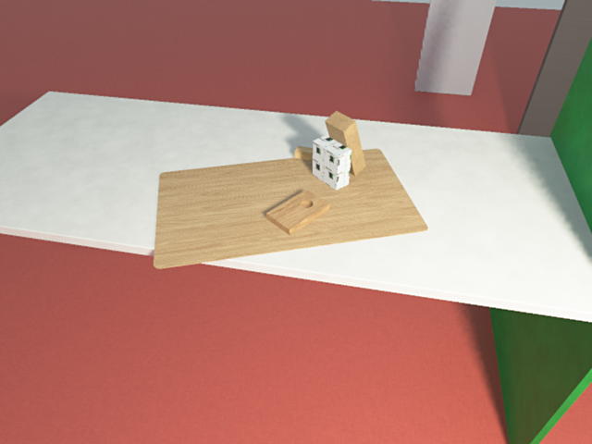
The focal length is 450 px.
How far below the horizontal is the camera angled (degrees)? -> 42
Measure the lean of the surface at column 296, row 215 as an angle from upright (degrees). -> 90
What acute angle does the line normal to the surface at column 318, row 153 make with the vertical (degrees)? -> 90
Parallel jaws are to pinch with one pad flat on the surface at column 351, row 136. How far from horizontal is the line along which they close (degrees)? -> 0
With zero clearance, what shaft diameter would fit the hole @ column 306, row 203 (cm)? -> 3.2
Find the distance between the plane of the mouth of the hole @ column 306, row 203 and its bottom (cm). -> 1.2
